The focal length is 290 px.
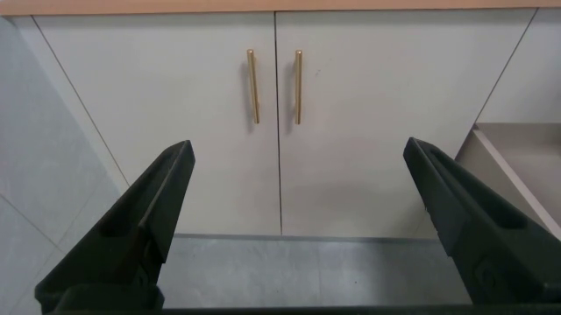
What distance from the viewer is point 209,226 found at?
32.82 inches

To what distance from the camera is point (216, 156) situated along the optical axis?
25.47 inches

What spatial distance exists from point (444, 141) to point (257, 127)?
0.400 m

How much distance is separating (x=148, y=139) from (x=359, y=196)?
521mm

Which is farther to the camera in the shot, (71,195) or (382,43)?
(71,195)

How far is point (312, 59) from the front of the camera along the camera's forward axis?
1.600 feet

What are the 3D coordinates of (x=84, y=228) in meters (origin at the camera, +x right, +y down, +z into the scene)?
(-0.423, 0.150, 0.625)

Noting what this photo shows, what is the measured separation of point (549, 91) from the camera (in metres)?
0.519

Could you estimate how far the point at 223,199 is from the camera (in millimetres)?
749

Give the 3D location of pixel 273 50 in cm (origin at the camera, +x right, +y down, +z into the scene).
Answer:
(-0.6, -18.4, 47.7)

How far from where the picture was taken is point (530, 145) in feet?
1.997

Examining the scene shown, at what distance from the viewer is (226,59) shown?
490mm

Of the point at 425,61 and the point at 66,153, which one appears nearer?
the point at 425,61

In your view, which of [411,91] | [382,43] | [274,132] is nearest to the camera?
[382,43]

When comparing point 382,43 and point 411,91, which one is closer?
point 382,43

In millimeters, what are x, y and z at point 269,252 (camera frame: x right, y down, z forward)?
(-27, 300, 935)

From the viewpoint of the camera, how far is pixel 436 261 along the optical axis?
90.7cm

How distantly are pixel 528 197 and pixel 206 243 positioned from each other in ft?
2.768

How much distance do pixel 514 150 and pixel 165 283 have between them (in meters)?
0.973

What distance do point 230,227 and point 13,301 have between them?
47.3 centimetres

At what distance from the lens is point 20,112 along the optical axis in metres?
0.480

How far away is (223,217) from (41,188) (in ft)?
1.361

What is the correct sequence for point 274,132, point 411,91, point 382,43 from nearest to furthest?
point 382,43
point 411,91
point 274,132
